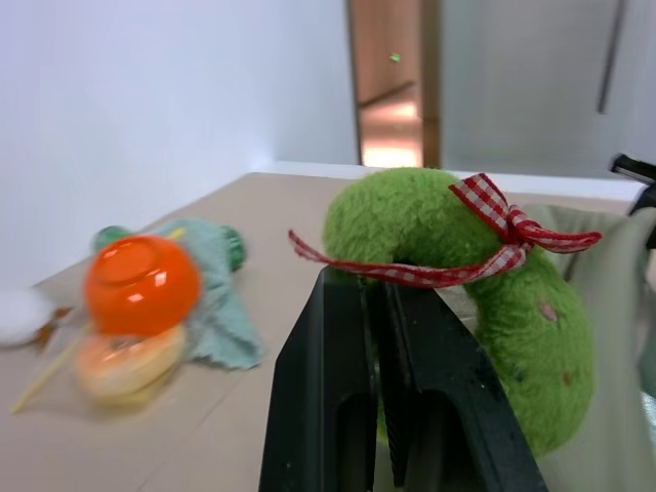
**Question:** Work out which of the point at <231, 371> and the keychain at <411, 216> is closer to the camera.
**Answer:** The keychain at <411, 216>.

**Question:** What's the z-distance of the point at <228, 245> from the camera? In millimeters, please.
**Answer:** Around 460 mm.

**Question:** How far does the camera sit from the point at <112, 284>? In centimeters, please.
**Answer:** Around 32.6 cm.

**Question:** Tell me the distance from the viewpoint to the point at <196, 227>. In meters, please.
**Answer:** Around 0.451 m.

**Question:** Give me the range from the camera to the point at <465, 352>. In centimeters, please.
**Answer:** Around 6.3 cm.

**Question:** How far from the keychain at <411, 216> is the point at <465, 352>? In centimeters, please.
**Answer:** Around 3.1 cm.

